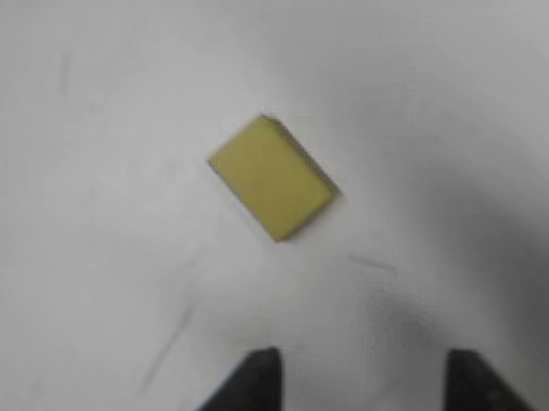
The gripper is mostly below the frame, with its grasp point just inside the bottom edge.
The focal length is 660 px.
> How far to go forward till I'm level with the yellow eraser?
7.6 centimetres
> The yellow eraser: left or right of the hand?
left
